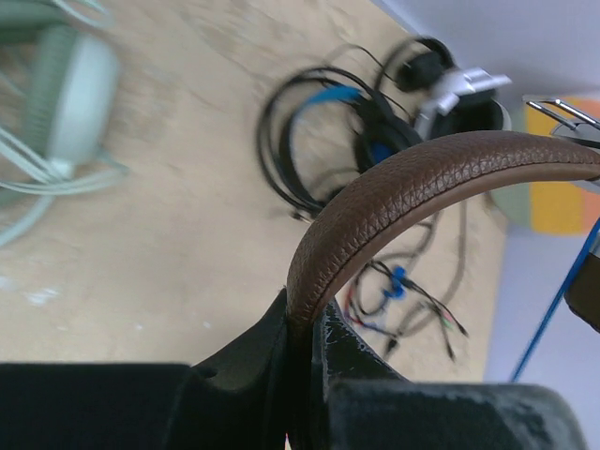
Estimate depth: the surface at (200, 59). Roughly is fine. The surface at (200, 59) sits about 43cm away.
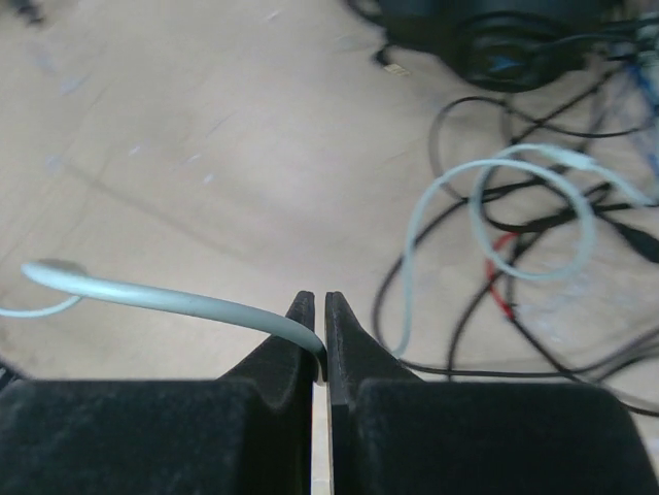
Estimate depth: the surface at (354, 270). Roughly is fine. The surface at (354, 270) sits about 34cm away.
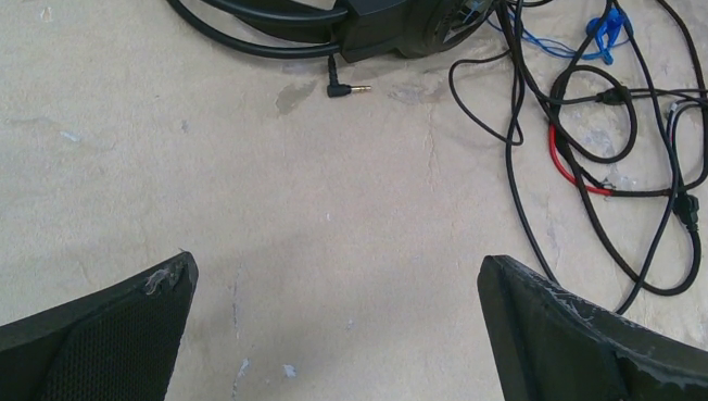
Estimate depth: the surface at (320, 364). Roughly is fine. The surface at (320, 364) sits about 23cm away.
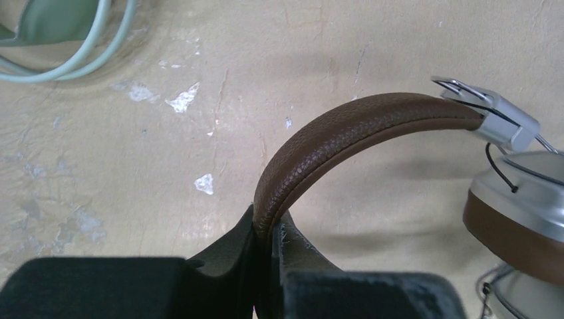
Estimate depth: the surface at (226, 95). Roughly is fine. The surface at (226, 95) sits about 23cm away.
